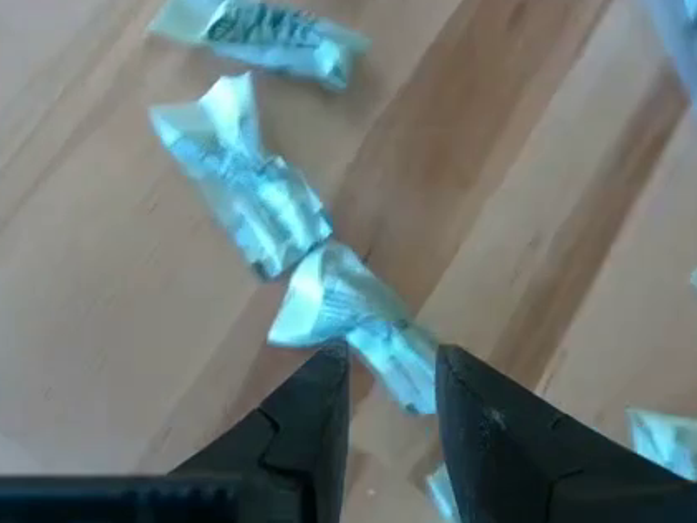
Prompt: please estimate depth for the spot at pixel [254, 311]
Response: 15.4 centimeters

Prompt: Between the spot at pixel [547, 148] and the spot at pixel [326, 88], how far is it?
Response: 7.6 centimeters

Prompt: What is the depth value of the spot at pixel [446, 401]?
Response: 9.8 centimeters

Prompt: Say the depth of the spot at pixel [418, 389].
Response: 14.7 centimeters

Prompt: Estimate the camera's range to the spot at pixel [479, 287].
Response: 16.7 centimeters

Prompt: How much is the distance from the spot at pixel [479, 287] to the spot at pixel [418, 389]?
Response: 4.1 centimeters

